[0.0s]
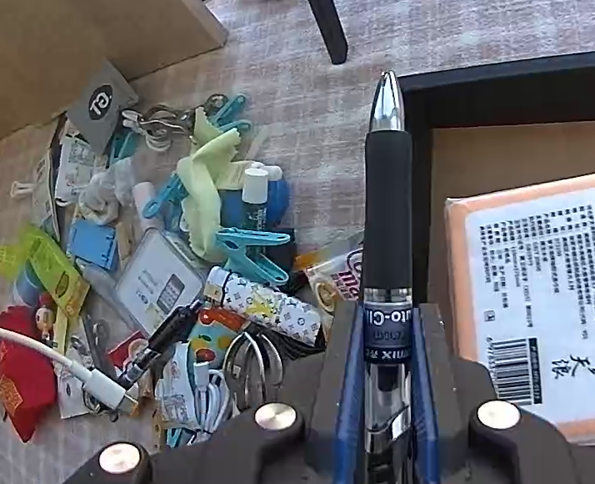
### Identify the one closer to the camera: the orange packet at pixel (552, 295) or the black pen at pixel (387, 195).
The black pen

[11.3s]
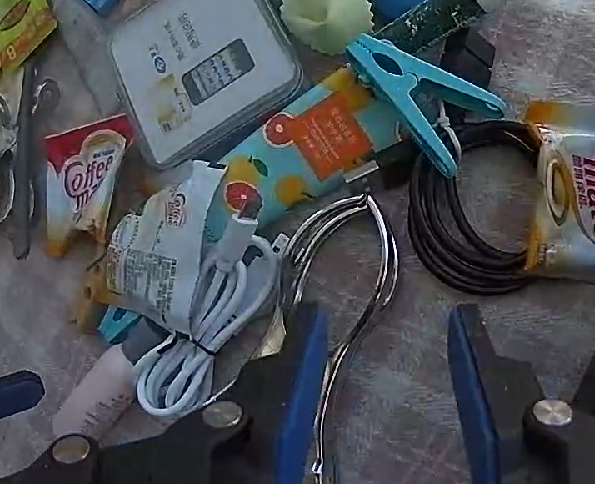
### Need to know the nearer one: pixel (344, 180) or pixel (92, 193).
Pixel (344, 180)

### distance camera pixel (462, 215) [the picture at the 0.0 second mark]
~21.8 cm

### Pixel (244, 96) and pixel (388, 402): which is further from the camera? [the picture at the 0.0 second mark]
Pixel (244, 96)

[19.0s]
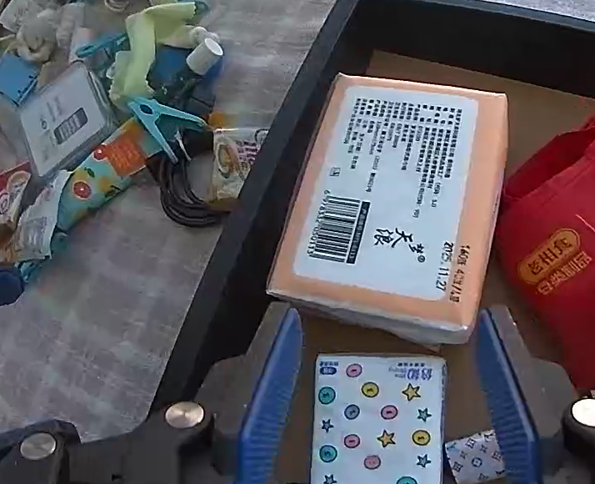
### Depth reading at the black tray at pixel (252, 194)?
~23.6 cm

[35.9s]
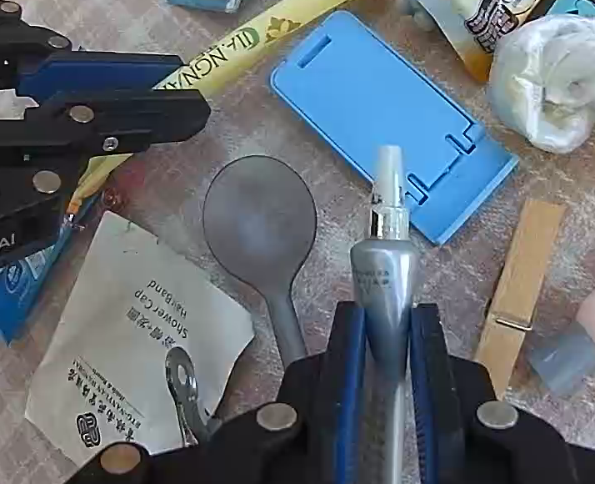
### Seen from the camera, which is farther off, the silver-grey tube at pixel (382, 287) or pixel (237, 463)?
The silver-grey tube at pixel (382, 287)

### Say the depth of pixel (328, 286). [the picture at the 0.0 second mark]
~29.1 cm

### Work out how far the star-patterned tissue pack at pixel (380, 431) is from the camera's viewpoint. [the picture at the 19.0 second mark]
~19.8 cm

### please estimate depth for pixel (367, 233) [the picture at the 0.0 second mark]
~12.3 cm

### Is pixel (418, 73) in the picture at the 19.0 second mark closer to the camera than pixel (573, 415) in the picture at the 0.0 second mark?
No

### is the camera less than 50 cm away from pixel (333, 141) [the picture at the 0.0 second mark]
Yes

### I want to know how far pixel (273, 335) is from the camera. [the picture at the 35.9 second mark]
~16.0 cm

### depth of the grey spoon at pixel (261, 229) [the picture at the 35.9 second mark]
~16.3 cm

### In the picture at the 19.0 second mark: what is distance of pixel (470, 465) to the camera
~19.6 cm

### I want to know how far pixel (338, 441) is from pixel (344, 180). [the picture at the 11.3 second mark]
~9.4 cm

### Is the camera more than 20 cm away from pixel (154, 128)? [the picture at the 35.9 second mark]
No

